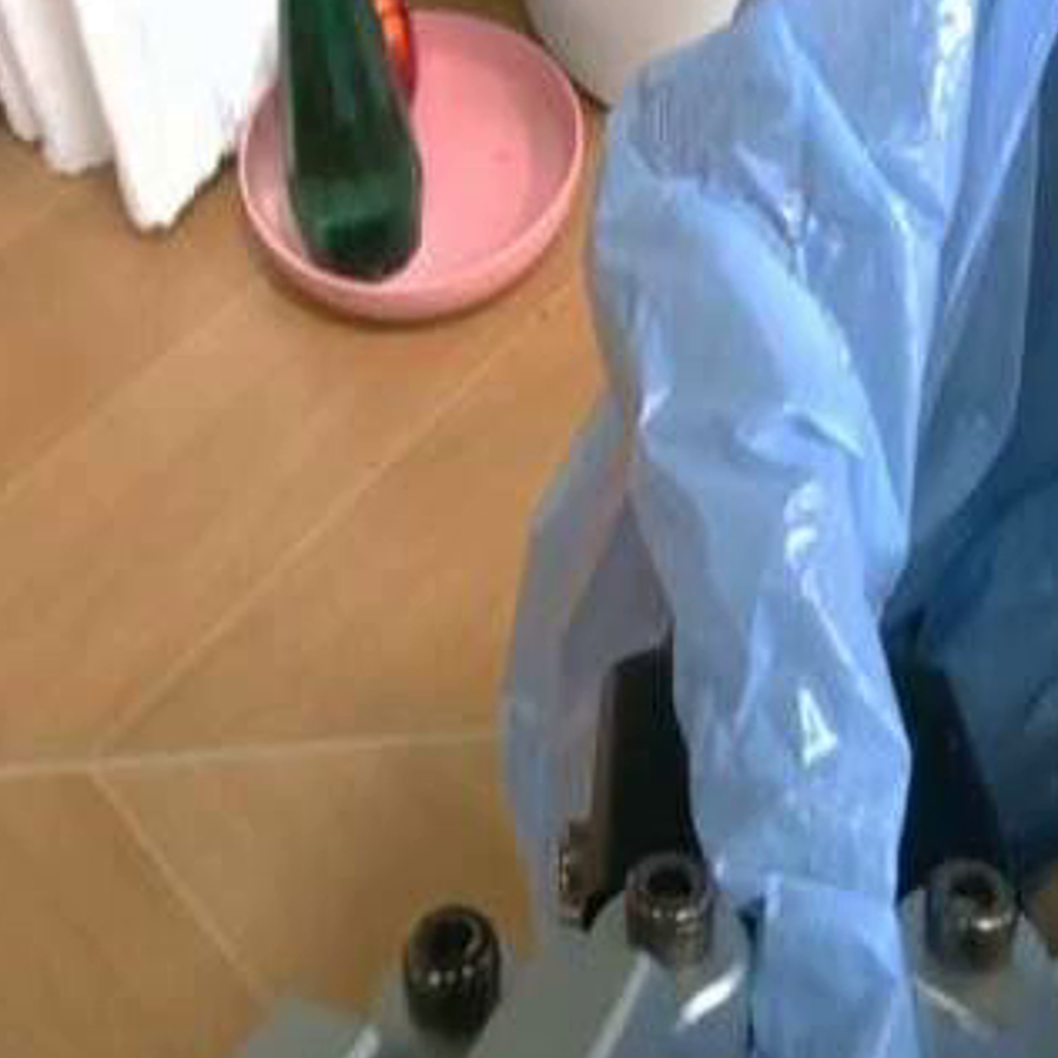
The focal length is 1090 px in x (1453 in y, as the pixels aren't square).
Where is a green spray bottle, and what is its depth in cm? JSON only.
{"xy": [346, 108], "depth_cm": 58.4}
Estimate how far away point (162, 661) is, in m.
0.527
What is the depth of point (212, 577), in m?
0.549
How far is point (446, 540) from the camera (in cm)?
56.6
